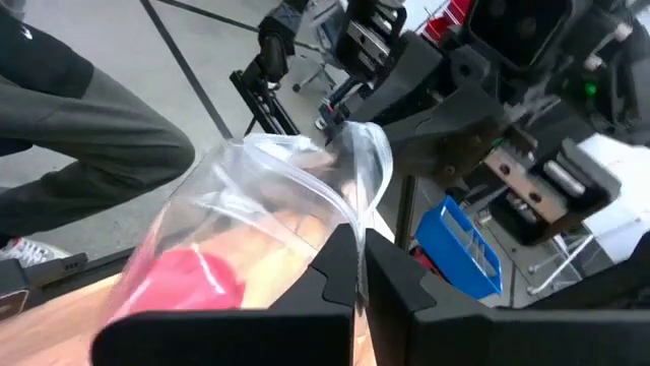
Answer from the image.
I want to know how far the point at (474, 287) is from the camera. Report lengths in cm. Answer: Roughly 182.2 cm
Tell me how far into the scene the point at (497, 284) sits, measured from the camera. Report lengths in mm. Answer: Roughly 1840 mm
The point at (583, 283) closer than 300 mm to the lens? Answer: No
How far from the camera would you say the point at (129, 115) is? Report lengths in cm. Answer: Roughly 59.1 cm
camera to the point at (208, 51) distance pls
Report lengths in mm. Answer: Roughly 2170 mm
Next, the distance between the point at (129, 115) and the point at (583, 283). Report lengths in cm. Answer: Roughly 75.9 cm
